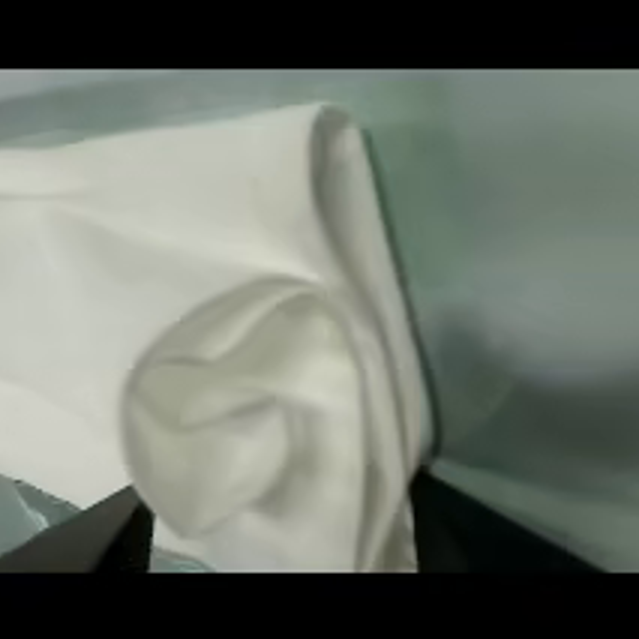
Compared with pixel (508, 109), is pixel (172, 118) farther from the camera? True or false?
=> True
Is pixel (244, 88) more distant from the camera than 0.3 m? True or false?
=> False
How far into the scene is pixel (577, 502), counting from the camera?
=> 0.147 m
